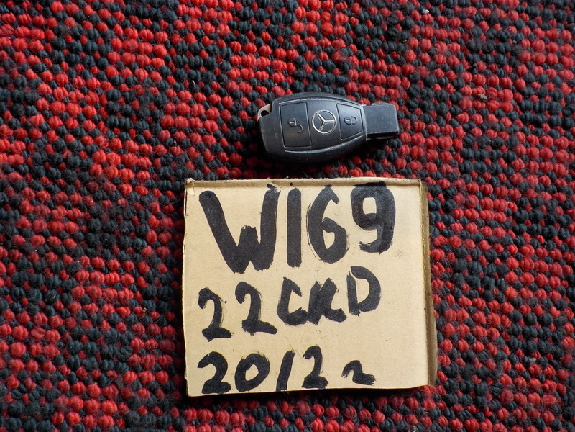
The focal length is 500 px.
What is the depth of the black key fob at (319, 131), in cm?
27.3
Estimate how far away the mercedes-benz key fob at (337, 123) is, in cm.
27.3
